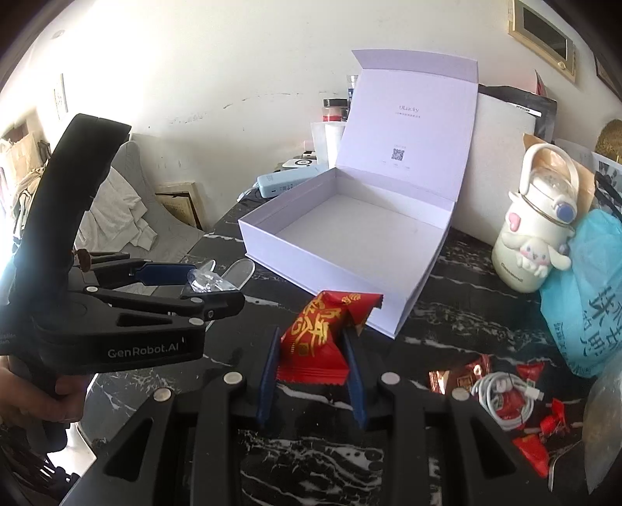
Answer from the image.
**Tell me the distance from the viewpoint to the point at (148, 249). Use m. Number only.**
0.761

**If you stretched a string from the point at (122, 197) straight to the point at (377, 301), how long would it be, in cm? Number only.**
95.2

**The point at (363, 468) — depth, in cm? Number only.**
13.6

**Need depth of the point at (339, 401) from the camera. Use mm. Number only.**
182

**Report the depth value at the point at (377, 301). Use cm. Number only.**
12.2

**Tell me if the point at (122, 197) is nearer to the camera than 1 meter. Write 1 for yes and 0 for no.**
1

